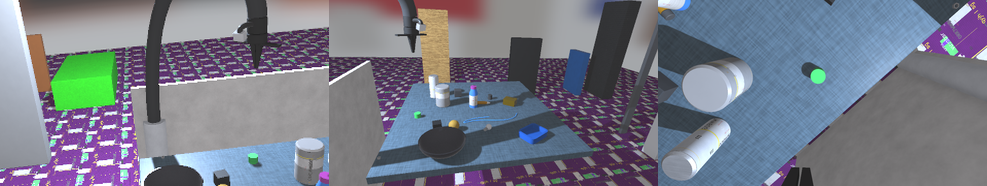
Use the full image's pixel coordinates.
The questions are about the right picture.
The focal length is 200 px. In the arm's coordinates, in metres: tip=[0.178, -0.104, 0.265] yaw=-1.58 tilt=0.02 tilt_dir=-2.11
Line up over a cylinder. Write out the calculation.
Cylinder: at (817, 75)
Spot straight below the gripper: (813, 74)
Gap right in the image ≈ 0.009 m
Gap up in the image ≈ -0.002 m
Image right, in the arm's axes = (cos(yaw), sin(yaw)) = (cos(-1.58), sin(-1.58)) = (-0.009, -1.000)
Image up, in the arm's axes = (-sin(yaw), cos(yaw)) = (1.000, -0.009)
Move = gap right × image right + gap up × image up = 0.009 × (-0.009, -1.000) + (-0.002) × (1.000, -0.009) = (-0.002, -0.009) m
Target = tip + move = (0.178, -0.104) + (-0.002, -0.009) = (0.176, -0.113) m
Distance to move = √((-0.002)² + (-0.009)²) = 0.009 m
Lined up before the move (within 0.02 m)? 0.009 < 0.02, so yes
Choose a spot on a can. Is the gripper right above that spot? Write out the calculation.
Can: at (716, 83)
Spot straight below the gripper: (813, 74)
Gap right in the image ≈ -0.140 m
Gap up in the image ≈ 0.002 m
Image right, in the arm's axes = (cos(yaw), sin(yaw)) = (cos(-1.58), sin(-1.58)) = (-0.009, -1.000)
Image up, in the arm's axes = (-sin(yaw), cos(yaw)) = (1.000, -0.009)
Move = gap right × image right + gap up × image up = -0.140 × (-0.009, -1.000) + 0.002 × (1.000, -0.009) = (0.003, 0.140) m
Target = tip + move = (0.178, -0.104) + (0.003, 0.140) = (0.181, 0.036) m
Distance to move = √(0.003² + 0.140²) = 0.140 m
Lined up (within 0.02 m)? 0.140 ≥ 0.02, so no
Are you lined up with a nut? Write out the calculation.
Nut: at (957, 5)
Spot straight below the gripper: (813, 74)
Gap right in the image ≈ 0.268 m
Gap up in the image ≈ 0.130 m
Image right, in the arm's axes = (cos(yaw), sin(yaw)) = (cos(-1.58), sin(-1.58)) = (-0.009, -1.000)
Image up, in the arm's axes = (-sin(yaw), cos(yaw)) = (1.000, -0.009)
Move = gap right × image right + gap up × image up = 0.268 × (-0.009, -1.000) + 0.130 × (1.000, -0.009) = (0.128, -0.269) m
Target = tip + move = (0.178, -0.104) + (0.128, -0.269) = (0.306, -0.373) m
Distance to move = √(0.128² + (-0.269)²) = 0.298 m
Lined up (within 0.02 m)? 0.298 ≥ 0.02, so no
